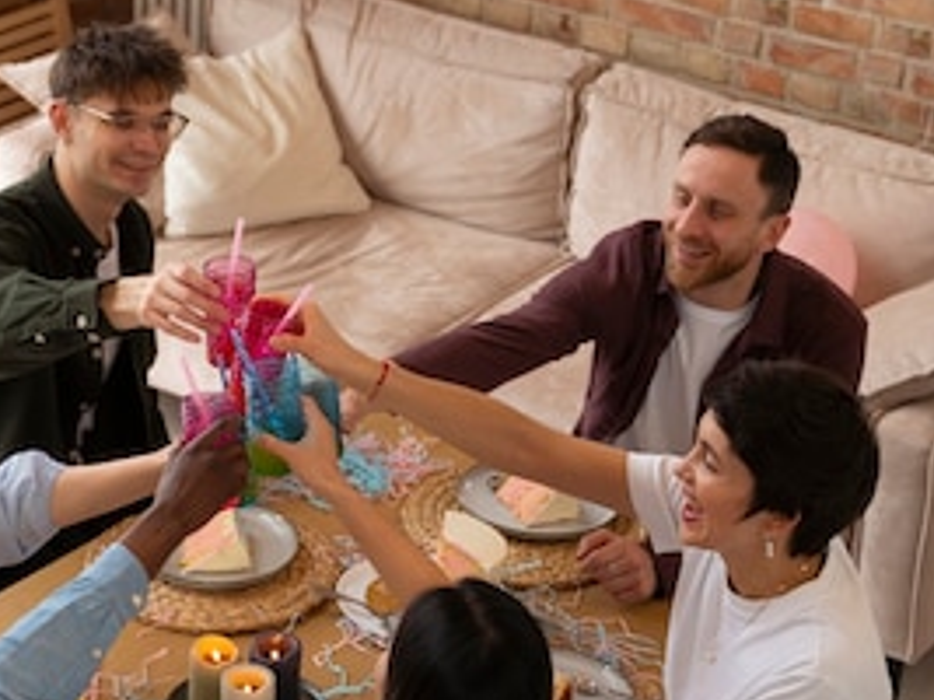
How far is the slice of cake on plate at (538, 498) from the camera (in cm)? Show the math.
Opposite edges: (499, 485), (573, 519)
True size ≈ 11.8 cm
Apparent size = sqrt((573 - 499)^2 + (519 - 485)^2) = 81 px
Focal length ≈ 2490 px
Depth = focal length * true size / apparent size = 2490 * 11.8 / 81 = 362.7 cm
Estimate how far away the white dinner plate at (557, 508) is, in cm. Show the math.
Opposite edges: (461, 482), (601, 529)
True size ≈ 21.4 cm
Apparent size = sqrt((601 - 461)^2 + (529 - 482)^2) = 148 px
Depth = focal length * true size / apparent size = 2490 * 21.4 / 148 = 360.0 cm
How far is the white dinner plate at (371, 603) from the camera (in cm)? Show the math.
Opposite edges: (343, 571), (388, 642)
True size ≈ 11.2 cm
Apparent size = sqrt((388 - 343)^2 + (642 - 571)^2) = 84 px
Depth = focal length * true size / apparent size = 2490 * 11.2 / 84 = 332.0 cm
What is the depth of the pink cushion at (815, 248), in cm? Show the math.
Opposite edges: (788, 224), (858, 272)
True size ≈ 16.3 cm
Apparent size = sqrt((858 - 788)^2 + (272 - 224)^2) = 85 px
Depth = focal length * true size / apparent size = 2490 * 16.3 / 85 = 477.5 cm
